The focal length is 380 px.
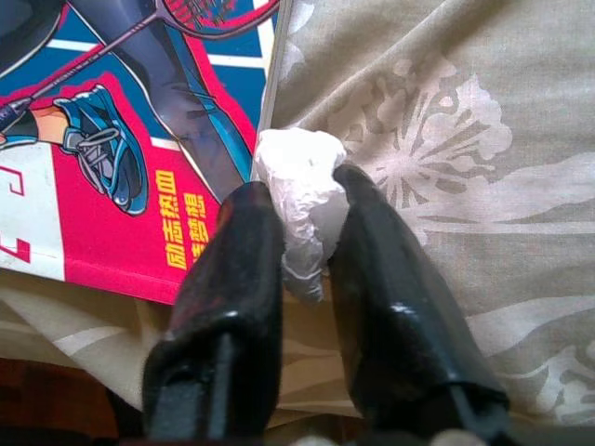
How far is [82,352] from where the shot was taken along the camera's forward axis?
0.14 meters

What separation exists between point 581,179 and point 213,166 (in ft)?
0.36

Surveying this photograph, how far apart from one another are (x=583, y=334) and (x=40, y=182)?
0.596 ft

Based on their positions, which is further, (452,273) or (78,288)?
(78,288)

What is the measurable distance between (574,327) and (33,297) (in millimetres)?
182

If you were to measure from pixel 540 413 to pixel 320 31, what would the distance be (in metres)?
0.14

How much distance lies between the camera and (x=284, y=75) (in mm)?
112

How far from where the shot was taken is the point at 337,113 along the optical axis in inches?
4.45

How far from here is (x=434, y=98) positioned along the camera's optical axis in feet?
0.36

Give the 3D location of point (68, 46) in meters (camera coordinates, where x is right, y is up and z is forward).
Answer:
(-0.072, 0.054, 0.117)

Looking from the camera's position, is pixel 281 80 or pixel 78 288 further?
pixel 78 288

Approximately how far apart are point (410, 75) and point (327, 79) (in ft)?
0.08

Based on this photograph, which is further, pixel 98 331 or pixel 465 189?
pixel 98 331

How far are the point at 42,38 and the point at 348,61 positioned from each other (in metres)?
0.10

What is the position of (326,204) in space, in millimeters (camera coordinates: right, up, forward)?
(6, 3, 79)

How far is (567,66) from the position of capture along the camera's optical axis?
109 millimetres

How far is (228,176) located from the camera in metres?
0.11

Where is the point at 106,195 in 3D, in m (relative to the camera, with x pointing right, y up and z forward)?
(-0.061, 0.008, 0.119)

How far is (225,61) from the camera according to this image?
111 millimetres

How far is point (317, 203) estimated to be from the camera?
3.05 inches

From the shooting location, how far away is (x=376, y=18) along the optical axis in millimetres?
112
